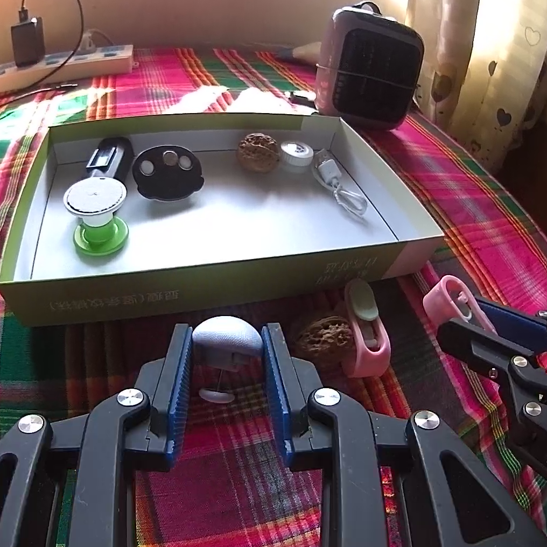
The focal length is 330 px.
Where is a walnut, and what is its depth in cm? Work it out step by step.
Pixel: (258, 154)
Edge pixels: (238, 146), (278, 159)
Apparent span = √((278 - 238)² + (159 - 146)²) = 42 px
True span ≈ 3.1 cm
Distance = focal length · true span / apparent span = 330 · 3.1 / 42 = 24.4 cm
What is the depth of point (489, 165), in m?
0.72
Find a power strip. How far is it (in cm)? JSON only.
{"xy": [111, 59], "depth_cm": 36.5}
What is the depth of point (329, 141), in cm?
27.9
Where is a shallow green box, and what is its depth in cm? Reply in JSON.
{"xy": [252, 236], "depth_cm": 20.1}
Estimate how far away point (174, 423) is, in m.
0.07
